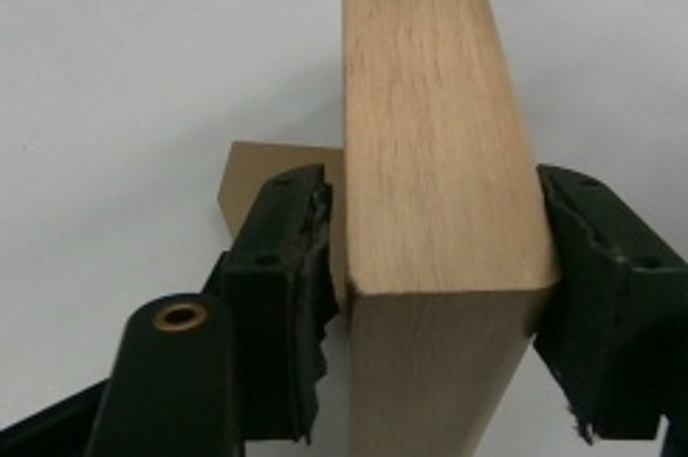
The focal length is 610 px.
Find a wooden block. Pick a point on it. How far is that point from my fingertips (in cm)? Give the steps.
Where the fingertips would meet: pixel (424, 238), depth ~ 11.4 cm
Wooden block: pixel (452, 269), depth ~ 7.3 cm
Ahead = object depth - fingertip depth = 7.3 - 11.4 = -4.1 cm
Right of the fingertips ~ 0.0 cm
Down from the fingertips ~ 0.1 cm
Distance = sqrt(ahead**2 + right**2 + down**2) = sqrt((-4.1)**2 + 0.0**2 + 0.1**2) = 4.1 cm
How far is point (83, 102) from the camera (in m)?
0.266
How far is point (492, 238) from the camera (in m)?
0.076
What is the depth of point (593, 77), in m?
0.290
